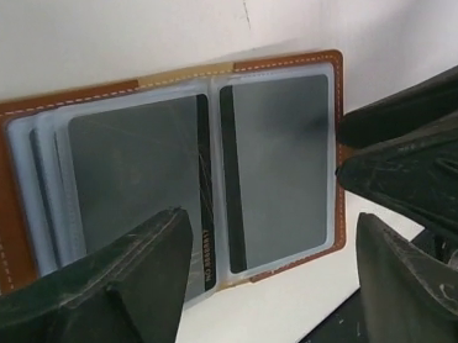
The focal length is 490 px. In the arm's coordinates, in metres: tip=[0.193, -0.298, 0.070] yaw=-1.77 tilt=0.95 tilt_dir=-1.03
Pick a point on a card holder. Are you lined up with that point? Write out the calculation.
Card holder: at (229, 142)
Spot straight below the gripper: (177, 178)
Gap right in the image ≈ 0.024 m
Gap up in the image ≈ 0.010 m
Image right, in the arm's axes = (cos(yaw), sin(yaw)) = (cos(-1.77), sin(-1.77)) = (-0.198, -0.980)
Image up, in the arm's axes = (-sin(yaw), cos(yaw)) = (0.980, -0.198)
Move = gap right × image right + gap up × image up = 0.024 × (-0.198, -0.980) + 0.010 × (0.980, -0.198) = (0.005, -0.025) m
Goal = tip + move = (0.193, -0.298) + (0.005, -0.025) = (0.198, -0.323) m
Length of the move = √(0.005² + (-0.025)²) = 0.025 m
Lined up (within 0.02 m)? 0.025 ≥ 0.02, so no
